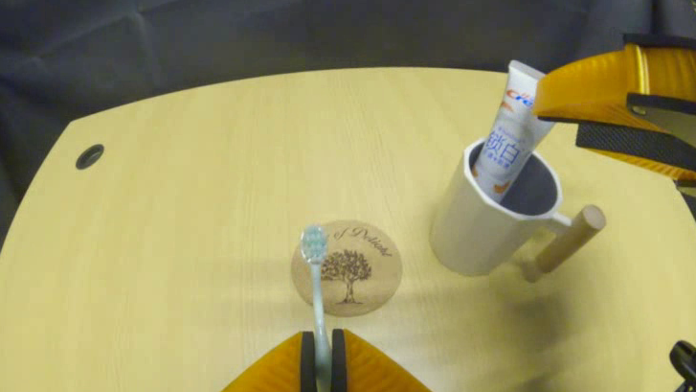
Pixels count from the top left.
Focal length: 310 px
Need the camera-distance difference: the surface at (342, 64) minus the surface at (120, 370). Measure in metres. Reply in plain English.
By about 0.315 metres.
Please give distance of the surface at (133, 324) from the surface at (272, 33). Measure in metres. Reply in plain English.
The distance is about 0.505 metres.
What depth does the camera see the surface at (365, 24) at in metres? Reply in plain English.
Approximately 0.435 metres.
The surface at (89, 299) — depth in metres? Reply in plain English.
Roughly 0.231 metres.
